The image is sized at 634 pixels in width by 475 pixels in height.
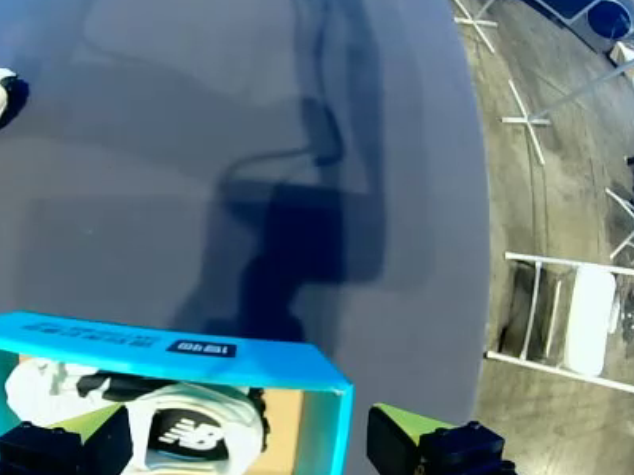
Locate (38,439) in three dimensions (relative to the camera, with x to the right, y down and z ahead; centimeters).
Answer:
(-6.5, 4.7, 4.8)

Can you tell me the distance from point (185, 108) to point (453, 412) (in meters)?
0.505

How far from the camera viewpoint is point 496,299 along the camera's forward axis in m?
1.298

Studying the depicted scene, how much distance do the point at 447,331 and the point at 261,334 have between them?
227mm

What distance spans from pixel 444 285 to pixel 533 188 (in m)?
1.451

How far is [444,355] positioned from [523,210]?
4.444 feet

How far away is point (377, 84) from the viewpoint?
0.409 m

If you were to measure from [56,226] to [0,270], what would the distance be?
10.8 centimetres

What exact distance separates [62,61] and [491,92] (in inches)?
69.34

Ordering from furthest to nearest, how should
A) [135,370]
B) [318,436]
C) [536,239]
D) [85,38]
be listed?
[536,239] > [85,38] > [318,436] > [135,370]

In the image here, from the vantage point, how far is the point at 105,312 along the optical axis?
0.307 meters

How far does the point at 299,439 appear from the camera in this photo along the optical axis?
0.324m

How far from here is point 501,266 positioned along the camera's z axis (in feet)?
4.344

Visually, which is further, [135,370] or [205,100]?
[205,100]

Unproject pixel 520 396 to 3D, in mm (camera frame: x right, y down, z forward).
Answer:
(1039, 705, 1291)

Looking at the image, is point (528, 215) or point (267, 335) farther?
point (528, 215)

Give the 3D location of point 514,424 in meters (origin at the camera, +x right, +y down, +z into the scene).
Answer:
(1.038, 0.855, 1.272)

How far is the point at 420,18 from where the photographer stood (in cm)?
45.1

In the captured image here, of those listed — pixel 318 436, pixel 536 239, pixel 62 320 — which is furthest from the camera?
pixel 536 239

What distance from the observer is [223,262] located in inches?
13.41

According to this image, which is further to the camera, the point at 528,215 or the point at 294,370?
the point at 528,215

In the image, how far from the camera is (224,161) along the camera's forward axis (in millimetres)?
356

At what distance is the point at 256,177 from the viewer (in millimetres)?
360
